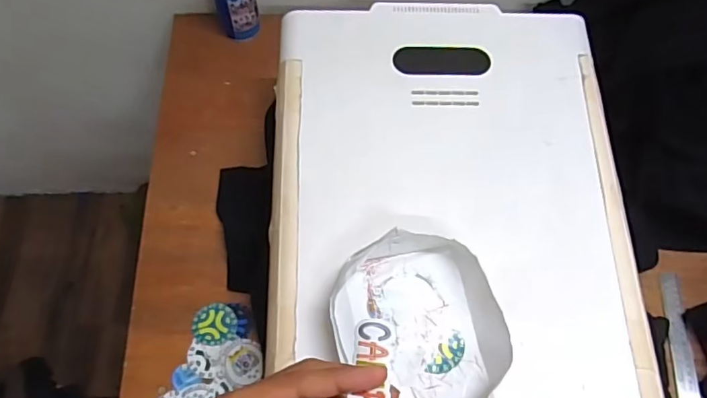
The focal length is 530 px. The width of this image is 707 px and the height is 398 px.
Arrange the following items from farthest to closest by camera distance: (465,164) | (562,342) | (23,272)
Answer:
(23,272) > (465,164) > (562,342)

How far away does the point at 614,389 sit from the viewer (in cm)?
52.4

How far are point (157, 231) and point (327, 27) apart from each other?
1.193ft

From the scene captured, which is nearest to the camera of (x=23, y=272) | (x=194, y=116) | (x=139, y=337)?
(x=139, y=337)

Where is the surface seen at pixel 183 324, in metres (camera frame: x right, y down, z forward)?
(-0.228, 0.169, 0.704)

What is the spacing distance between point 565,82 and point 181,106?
0.57 meters

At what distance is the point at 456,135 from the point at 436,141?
0.03 m

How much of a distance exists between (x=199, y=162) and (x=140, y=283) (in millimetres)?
206

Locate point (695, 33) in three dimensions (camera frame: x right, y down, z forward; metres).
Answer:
(0.398, -0.192, 0.623)

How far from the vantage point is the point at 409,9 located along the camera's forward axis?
0.72m

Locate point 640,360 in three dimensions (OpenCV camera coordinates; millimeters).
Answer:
(295, 166, 534)

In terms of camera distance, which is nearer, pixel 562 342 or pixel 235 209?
pixel 562 342

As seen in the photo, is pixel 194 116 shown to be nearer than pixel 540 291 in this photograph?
No

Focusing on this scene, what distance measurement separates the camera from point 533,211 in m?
0.59

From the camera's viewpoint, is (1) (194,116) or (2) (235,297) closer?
(2) (235,297)

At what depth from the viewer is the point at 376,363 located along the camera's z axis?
0.29 meters

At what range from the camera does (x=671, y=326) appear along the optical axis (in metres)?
0.71

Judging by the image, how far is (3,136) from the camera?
5.502ft

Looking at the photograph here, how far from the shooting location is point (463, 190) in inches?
23.76

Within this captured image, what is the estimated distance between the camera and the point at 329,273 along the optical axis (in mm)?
560

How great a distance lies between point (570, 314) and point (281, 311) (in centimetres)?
30.7

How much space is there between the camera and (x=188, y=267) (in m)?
0.73

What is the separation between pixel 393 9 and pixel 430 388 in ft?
1.60
